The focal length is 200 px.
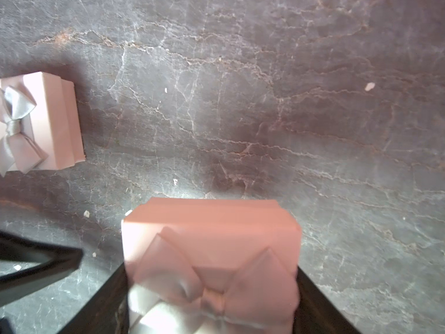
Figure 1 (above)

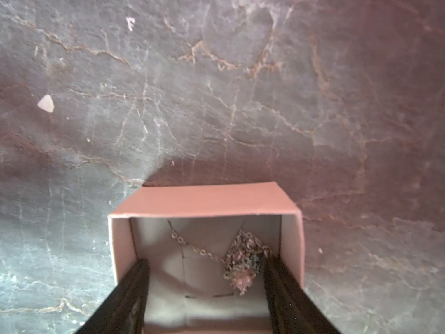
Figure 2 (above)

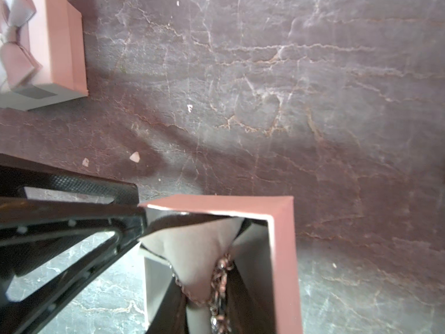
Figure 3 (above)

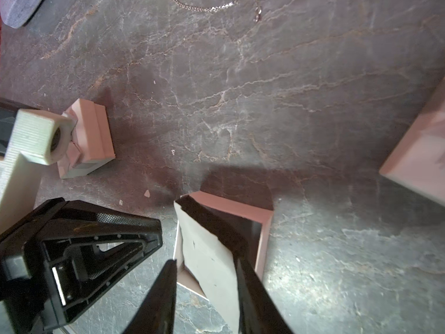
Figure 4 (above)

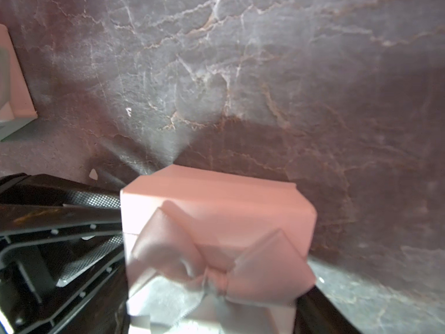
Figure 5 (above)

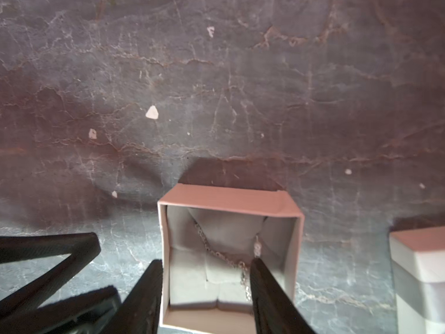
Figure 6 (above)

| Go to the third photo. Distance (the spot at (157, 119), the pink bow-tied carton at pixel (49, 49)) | 8.7cm |
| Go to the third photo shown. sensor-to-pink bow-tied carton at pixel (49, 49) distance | 12.6cm |
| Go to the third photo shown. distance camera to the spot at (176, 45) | 15.2cm |
